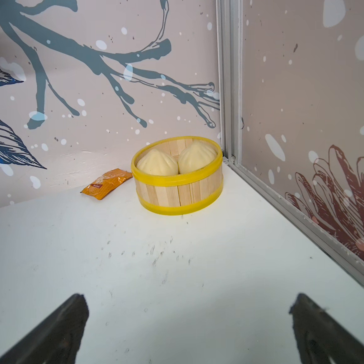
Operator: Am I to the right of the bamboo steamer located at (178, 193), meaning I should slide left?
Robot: Yes
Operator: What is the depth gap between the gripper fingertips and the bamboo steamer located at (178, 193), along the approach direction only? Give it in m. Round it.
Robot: About 0.22 metres
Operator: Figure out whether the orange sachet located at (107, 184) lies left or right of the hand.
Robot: Left
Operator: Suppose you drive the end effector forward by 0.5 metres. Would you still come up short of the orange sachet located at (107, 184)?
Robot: No
